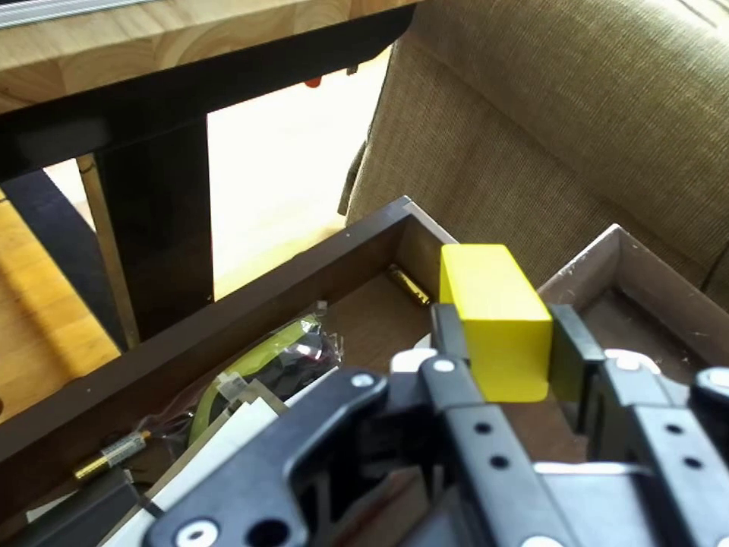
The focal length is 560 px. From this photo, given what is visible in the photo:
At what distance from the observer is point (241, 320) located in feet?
1.256

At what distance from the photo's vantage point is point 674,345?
0.386m

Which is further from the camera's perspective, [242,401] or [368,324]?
[368,324]

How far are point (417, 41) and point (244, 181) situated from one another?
0.648 meters

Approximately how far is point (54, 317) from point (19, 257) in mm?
155

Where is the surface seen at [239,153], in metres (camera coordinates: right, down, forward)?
(-0.296, -0.285, 1.350)

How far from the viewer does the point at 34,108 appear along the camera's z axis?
372 mm

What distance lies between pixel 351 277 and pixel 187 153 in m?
0.186

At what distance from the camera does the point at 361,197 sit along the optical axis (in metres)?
1.084

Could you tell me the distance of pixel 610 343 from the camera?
378 mm

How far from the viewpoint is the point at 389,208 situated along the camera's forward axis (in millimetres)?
465

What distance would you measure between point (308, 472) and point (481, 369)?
0.249 ft

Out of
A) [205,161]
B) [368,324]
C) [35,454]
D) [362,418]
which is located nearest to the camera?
[362,418]

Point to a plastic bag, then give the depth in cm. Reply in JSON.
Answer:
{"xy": [273, 349], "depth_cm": 41.0}

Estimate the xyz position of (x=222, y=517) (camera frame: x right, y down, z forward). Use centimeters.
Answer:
(-2.1, 3.6, 8.4)

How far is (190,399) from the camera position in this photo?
1.262ft

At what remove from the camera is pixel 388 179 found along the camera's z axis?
1.000 m

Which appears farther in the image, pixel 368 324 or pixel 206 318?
pixel 368 324
